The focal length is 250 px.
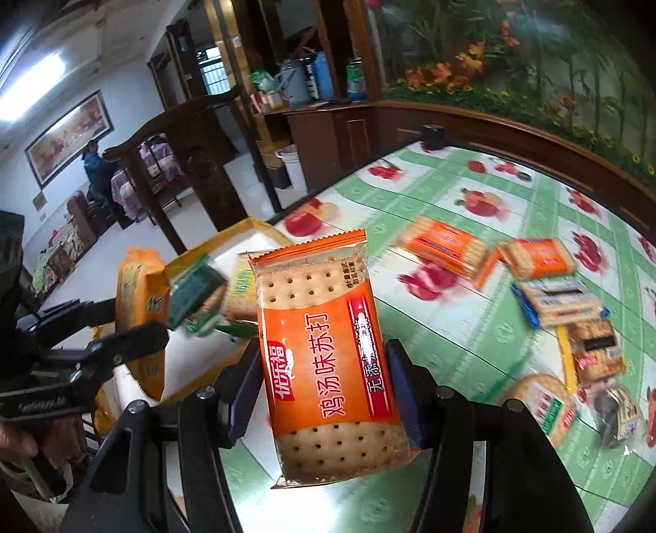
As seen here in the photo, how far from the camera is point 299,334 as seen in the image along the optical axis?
108 mm

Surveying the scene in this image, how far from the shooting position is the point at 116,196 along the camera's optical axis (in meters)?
2.216

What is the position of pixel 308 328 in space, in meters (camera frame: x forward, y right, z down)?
(0.109, -0.007, 0.022)

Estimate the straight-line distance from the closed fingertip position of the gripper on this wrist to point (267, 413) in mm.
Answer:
114

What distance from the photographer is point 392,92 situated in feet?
3.471

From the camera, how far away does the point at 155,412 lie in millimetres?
64

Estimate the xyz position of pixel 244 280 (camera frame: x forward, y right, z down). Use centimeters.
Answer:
(24.4, -8.0, 0.4)

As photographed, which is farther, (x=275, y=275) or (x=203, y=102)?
(x=203, y=102)

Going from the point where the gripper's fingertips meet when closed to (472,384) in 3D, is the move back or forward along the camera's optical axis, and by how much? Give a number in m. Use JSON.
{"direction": "forward", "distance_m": 0.042}

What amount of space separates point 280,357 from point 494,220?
347 millimetres

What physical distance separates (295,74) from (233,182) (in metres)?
1.624

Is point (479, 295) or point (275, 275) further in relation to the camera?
point (479, 295)

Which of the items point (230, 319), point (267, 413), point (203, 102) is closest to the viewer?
point (267, 413)

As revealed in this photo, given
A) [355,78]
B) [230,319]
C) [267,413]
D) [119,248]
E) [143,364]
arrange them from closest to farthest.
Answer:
[143,364] < [267,413] < [230,319] < [355,78] < [119,248]

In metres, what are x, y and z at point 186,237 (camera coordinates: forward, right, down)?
(1.960, -1.210, -0.345)

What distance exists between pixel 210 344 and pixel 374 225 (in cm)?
25.4

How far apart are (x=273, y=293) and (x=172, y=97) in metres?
4.914

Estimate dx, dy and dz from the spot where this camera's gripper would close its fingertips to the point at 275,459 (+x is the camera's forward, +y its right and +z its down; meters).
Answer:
(0.032, -0.041, 0.110)

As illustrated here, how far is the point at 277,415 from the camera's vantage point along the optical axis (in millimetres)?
93

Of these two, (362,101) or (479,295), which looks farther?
(362,101)

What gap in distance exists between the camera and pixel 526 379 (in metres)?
0.144

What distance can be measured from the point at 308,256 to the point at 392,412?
8.3 cm

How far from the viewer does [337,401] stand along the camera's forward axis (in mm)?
94

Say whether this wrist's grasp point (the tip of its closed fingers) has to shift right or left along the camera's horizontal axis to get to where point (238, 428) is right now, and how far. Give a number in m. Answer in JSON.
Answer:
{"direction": "left", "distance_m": 0.030}

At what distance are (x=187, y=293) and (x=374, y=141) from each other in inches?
54.90

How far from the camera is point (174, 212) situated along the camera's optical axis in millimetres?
2438

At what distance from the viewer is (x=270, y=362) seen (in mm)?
103
